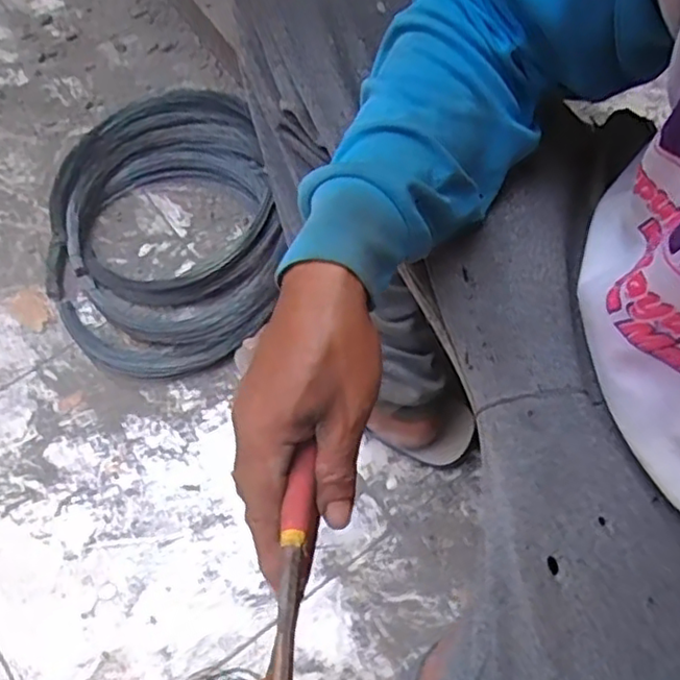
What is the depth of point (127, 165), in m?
0.830
